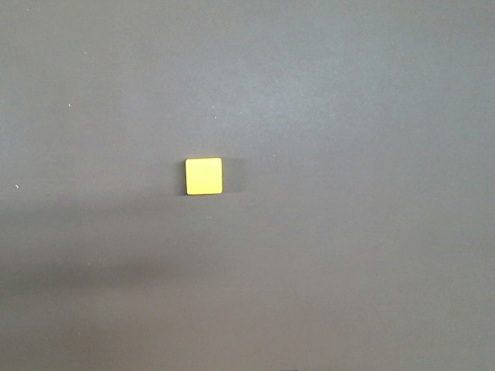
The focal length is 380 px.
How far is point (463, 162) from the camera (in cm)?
57.2
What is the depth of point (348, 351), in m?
0.66
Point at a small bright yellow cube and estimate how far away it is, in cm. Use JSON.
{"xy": [203, 172], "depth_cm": 55.4}
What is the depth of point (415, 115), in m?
0.56
